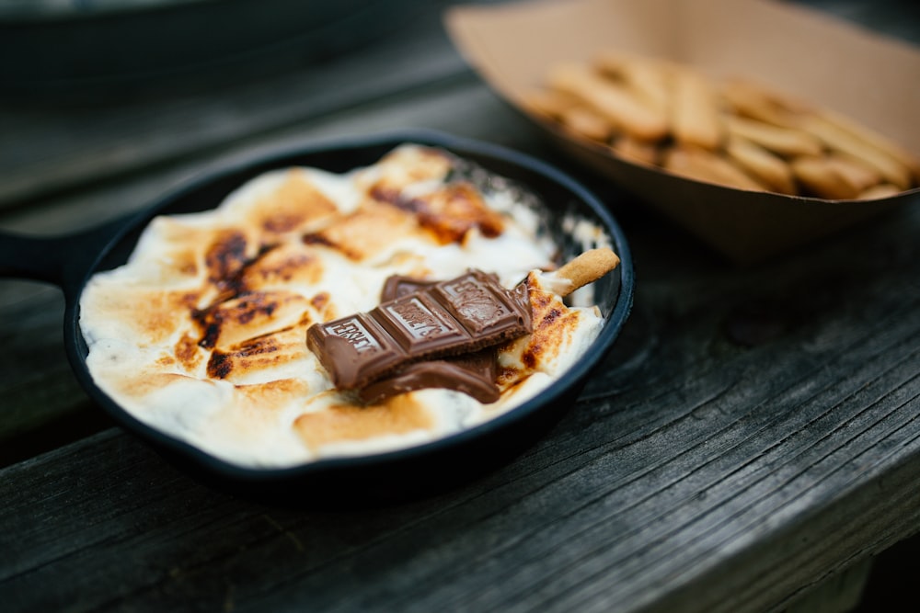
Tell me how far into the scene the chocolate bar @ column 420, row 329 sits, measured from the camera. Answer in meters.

Approximately 0.263 m

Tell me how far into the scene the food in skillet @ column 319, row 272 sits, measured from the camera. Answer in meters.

Approximately 0.306 m

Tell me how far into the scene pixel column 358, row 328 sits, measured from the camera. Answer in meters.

Approximately 0.265 m

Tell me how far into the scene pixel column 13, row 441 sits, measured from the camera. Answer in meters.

Approximately 0.314 m

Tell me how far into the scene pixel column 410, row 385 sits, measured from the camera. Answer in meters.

Approximately 0.255 m

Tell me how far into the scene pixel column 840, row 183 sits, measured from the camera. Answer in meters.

Approximately 0.329 m

